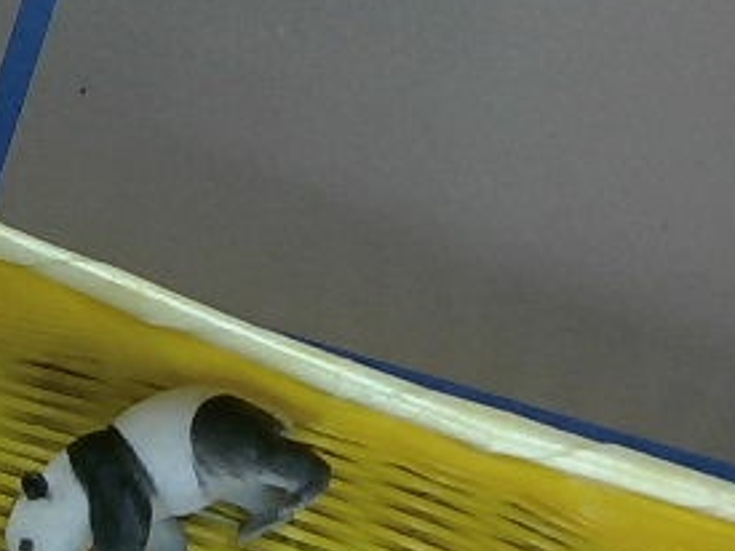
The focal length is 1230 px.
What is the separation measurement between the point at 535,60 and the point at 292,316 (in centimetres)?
10.8

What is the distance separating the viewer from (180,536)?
347mm

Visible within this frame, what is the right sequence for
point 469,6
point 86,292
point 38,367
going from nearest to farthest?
1. point 86,292
2. point 38,367
3. point 469,6

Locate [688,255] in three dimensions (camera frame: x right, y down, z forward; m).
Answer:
(0.095, -0.007, 0.390)

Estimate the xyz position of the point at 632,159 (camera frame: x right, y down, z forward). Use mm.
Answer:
(79, -36, 386)

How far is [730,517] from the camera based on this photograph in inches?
12.45

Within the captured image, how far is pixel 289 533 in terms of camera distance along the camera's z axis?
36.1 cm

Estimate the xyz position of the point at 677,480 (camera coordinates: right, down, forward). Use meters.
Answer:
(0.072, 0.048, 0.313)

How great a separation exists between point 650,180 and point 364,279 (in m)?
0.09

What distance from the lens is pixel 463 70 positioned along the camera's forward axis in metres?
0.38

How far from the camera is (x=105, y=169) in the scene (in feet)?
1.18

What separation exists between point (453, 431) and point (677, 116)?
14.1 cm

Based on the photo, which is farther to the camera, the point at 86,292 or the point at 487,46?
the point at 487,46

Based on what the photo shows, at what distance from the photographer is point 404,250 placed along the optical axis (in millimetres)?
375

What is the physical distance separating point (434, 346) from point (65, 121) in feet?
0.42

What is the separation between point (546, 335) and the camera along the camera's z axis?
383 mm

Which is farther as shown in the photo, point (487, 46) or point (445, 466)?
point (487, 46)

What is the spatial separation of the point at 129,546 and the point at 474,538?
104 mm

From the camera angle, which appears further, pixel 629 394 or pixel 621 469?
pixel 629 394

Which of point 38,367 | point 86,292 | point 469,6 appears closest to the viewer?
point 86,292

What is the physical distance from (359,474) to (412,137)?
0.10 metres

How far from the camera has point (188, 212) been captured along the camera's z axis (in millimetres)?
364

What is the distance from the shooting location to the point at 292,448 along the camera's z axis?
1.077 ft
